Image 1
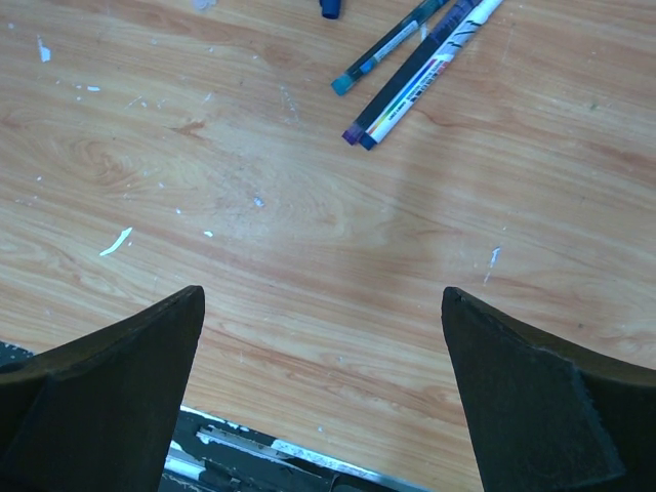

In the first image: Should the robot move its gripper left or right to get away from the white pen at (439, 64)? left
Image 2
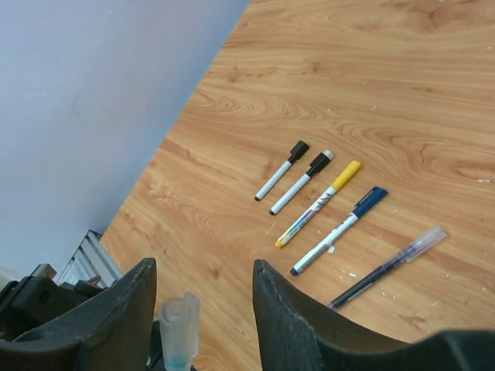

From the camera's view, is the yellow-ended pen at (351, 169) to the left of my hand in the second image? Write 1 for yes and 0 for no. 0
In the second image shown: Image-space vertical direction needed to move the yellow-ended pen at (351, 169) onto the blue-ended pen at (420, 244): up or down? down
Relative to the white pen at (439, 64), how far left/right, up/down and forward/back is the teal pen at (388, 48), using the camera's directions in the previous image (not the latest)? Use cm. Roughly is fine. left: 3; up: 1; forward: 0
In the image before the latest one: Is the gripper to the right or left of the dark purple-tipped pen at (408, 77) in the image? left
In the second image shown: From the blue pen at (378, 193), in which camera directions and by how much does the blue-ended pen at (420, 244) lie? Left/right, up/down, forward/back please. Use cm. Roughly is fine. right: 2; down: 5; back: 5
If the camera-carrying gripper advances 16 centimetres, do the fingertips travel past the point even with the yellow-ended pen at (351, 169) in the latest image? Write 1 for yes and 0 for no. 0
